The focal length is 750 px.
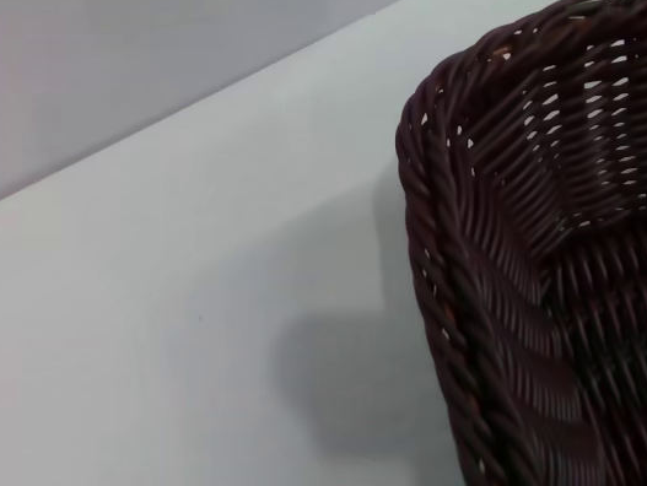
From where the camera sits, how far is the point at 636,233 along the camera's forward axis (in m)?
0.35

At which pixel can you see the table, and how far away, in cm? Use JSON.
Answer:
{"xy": [166, 343], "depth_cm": 37.7}

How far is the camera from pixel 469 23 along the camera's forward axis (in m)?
0.43

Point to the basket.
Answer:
(484,343)

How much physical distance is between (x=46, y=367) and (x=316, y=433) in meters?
0.14

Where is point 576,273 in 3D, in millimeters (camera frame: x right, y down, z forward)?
(119, 14, 353)

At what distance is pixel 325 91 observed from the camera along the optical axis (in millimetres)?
430

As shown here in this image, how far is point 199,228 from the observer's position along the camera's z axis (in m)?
0.41

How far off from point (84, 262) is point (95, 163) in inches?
2.44

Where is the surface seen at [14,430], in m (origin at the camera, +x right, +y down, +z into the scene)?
(-0.151, 0.092, 0.371)

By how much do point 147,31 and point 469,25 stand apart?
0.18m

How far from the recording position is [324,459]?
1.108 feet

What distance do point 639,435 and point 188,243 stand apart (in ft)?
0.77

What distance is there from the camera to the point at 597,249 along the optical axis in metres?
0.35

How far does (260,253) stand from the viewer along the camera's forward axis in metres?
0.39

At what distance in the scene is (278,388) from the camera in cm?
35.6
